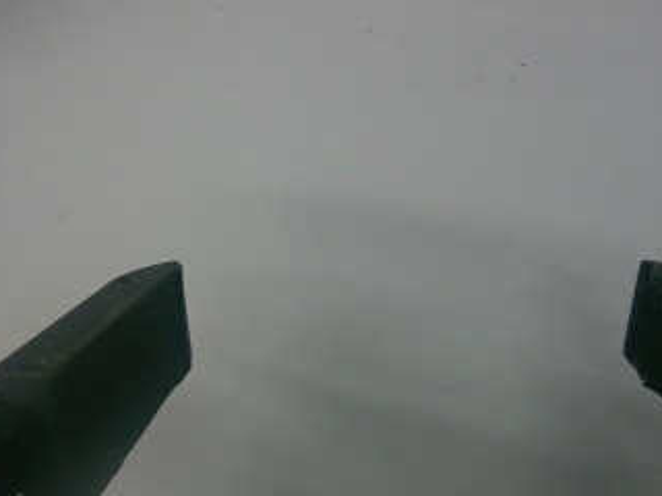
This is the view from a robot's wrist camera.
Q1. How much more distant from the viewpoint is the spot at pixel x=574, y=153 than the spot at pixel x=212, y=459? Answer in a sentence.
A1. The depth offset of the spot at pixel x=574, y=153 relative to the spot at pixel x=212, y=459 is 2.7 cm.

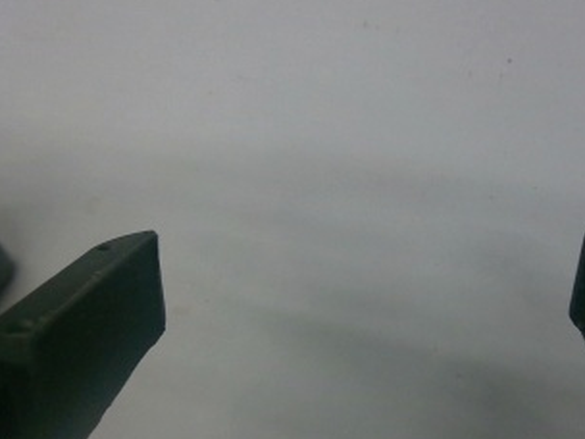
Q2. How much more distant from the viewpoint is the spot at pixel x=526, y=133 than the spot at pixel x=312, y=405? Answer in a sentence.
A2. The depth offset of the spot at pixel x=526, y=133 relative to the spot at pixel x=312, y=405 is 2.4 cm.

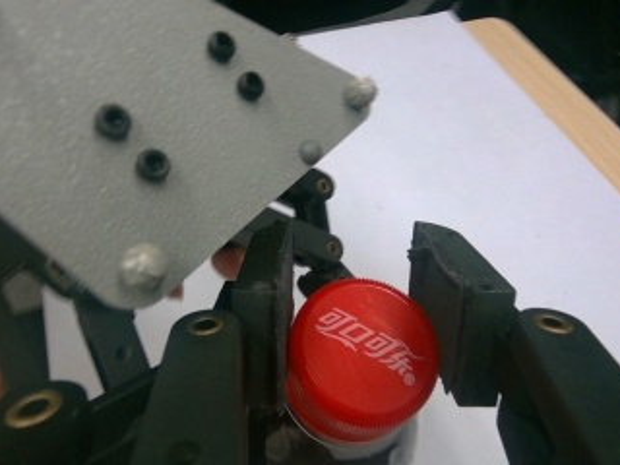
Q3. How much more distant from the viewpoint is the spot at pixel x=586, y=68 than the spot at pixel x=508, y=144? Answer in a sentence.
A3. The depth offset of the spot at pixel x=586, y=68 relative to the spot at pixel x=508, y=144 is 98.4 cm.

